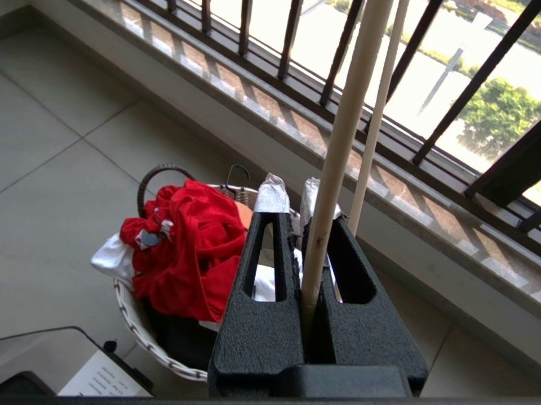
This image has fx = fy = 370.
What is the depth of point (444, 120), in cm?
70.4
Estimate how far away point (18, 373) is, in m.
0.592
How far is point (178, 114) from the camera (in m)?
1.176
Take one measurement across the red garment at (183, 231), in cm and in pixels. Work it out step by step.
True size ≈ 22.1 cm
Opposite edges: (162, 312), (196, 182)
Size in pixels = √((196 − 162)² + (312 − 182)²) = 134 px
